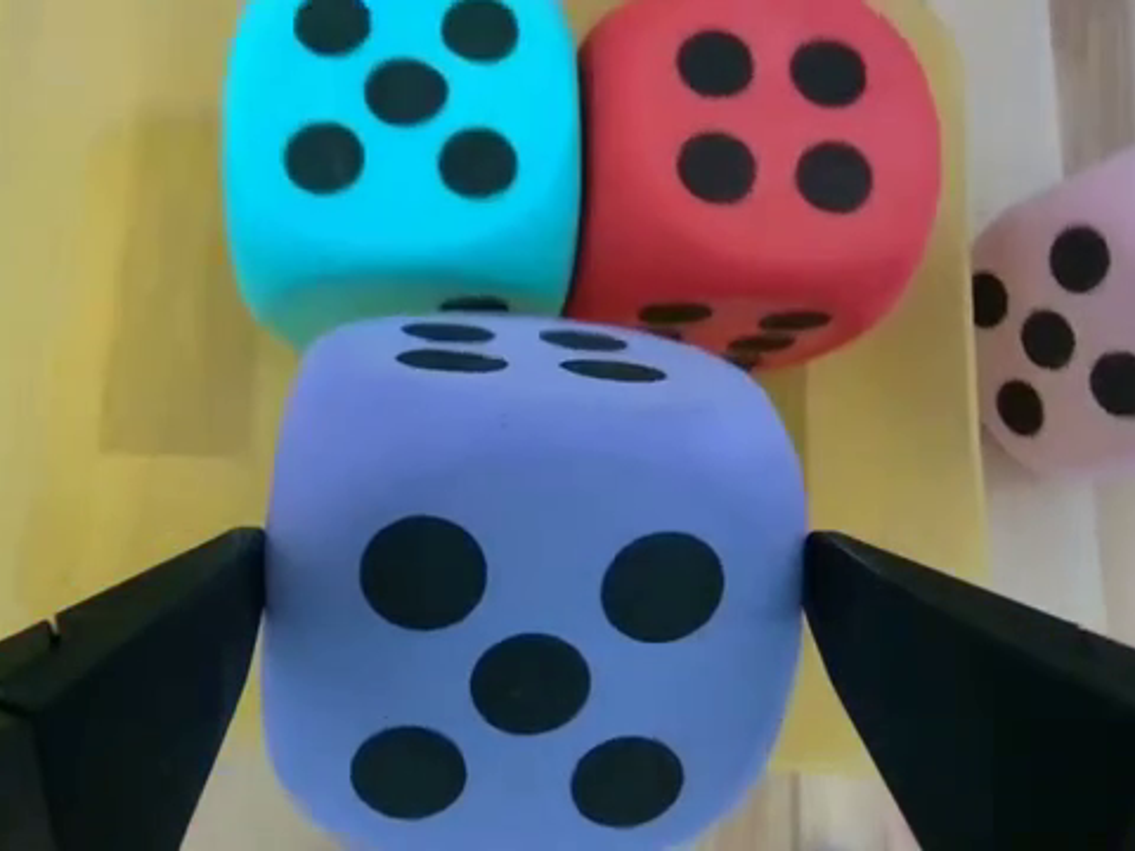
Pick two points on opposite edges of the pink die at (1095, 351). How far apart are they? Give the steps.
Actual span ≈ 7.7 cm
Opposite edges: (1095, 166), (1095, 471)
Apparent span = 471 − 166 = 305 px
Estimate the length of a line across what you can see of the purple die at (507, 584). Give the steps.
Actual span ≈ 7.1 cm
Opposite edges: (268, 576), (798, 595)
Apparent span = √((798 − 268)² + (595 − 576)²) = 530 px
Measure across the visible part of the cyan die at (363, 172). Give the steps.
Actual span ≈ 7.5 cm
Opposite edges: (223, 172), (580, 172)
Apparent span = 580 − 223 = 357 px
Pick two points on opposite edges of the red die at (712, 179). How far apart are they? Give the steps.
Actual span ≈ 7.7 cm
Opposite edges: (586, 173), (938, 190)
Apparent span = √((938 − 586)² + (190 − 173)²) = 352 px
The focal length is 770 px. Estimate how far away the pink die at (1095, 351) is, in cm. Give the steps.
Distance = focal length × actual span / apparent span = 770 × 7.7 / 305 = 19.4 cm
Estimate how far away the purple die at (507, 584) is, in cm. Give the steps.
Distance = focal length × actual span / apparent span = 770 × 7.1 / 530 = 10.3 cm
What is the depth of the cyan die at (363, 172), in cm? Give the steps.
Distance = focal length × actual span / apparent span = 770 × 7.5 / 357 = 16.2 cm
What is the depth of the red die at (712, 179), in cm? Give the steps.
Distance = focal length × actual span / apparent span = 770 × 7.7 / 352 = 16.8 cm
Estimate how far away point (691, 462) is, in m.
0.10
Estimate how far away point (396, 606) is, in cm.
10.0
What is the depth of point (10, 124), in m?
0.25
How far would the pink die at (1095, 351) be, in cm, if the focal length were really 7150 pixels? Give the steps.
Distance = focal length × actual span / apparent span = 7150 × 7.7 / 305 = 180.5 cm
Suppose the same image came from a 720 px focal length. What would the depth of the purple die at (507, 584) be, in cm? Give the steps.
Distance = focal length × actual span / apparent span = 720 × 7.1 / 530 = 9.6 cm
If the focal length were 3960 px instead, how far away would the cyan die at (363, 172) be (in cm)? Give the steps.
Distance = focal length × actual span / apparent span = 3960 × 7.5 / 357 = 83.2 cm
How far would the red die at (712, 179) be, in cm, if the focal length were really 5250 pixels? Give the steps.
Distance = focal length × actual span / apparent span = 5250 × 7.7 / 352 = 114.8 cm
